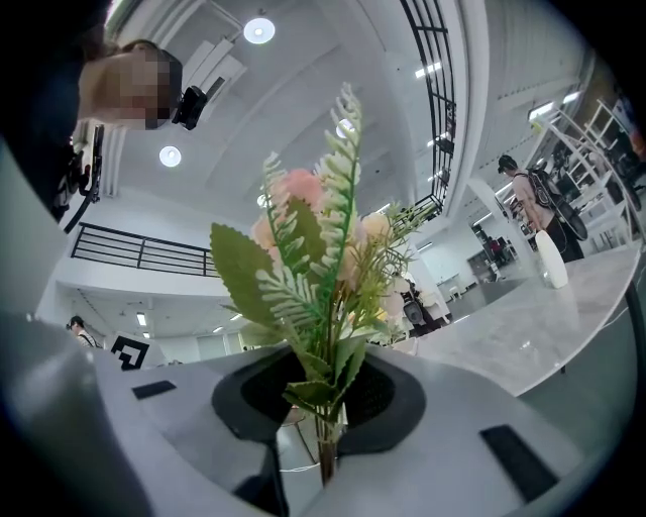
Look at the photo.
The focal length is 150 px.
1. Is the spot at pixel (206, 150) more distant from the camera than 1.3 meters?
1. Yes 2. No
1.
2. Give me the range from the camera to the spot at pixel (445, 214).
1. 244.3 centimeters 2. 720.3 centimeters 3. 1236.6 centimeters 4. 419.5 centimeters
4.
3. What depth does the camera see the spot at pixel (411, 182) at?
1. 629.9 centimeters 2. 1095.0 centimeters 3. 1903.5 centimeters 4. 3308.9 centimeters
1.
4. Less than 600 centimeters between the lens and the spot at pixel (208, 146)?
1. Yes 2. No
1.
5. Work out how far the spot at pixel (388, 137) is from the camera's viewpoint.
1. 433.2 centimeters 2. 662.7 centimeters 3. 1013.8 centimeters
1.
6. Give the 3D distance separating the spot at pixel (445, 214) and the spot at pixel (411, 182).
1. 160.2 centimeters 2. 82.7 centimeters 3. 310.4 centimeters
3.
